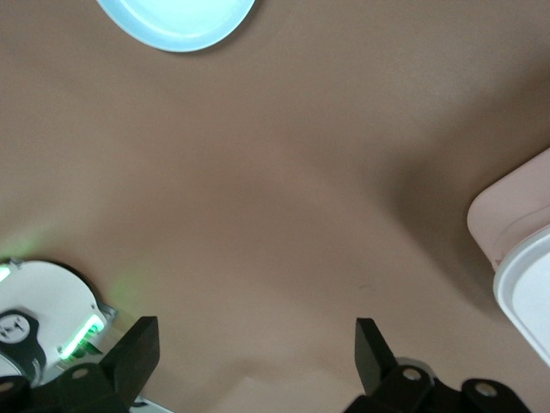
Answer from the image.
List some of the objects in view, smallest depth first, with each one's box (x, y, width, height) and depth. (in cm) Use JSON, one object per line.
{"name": "white plastic lid", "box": [493, 227, 57, 139], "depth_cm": 28.7}
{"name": "pink plastic container", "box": [468, 150, 82, 216], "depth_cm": 33.1}
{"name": "light blue plate", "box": [97, 0, 157, 52], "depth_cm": 35.0}

